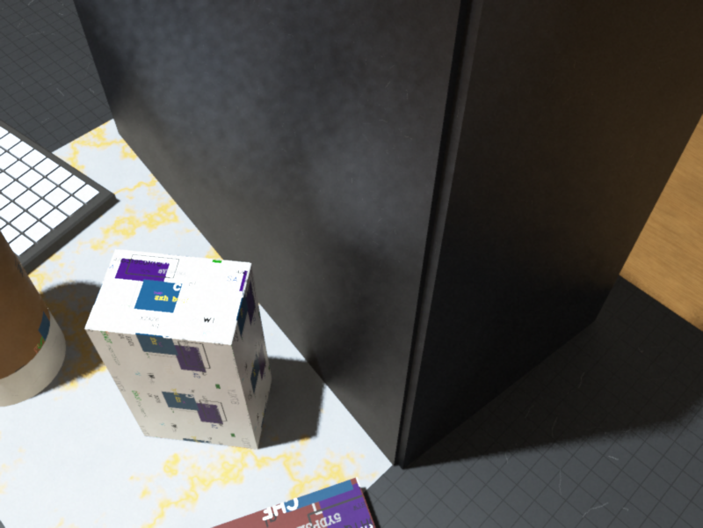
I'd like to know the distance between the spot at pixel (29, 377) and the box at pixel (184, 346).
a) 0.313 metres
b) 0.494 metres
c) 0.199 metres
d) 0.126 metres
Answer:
c
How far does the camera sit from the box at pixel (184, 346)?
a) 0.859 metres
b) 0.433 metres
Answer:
b
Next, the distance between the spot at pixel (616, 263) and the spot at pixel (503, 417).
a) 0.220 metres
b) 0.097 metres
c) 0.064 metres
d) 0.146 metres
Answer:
d
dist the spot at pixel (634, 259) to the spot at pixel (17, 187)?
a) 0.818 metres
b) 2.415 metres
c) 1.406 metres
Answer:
c
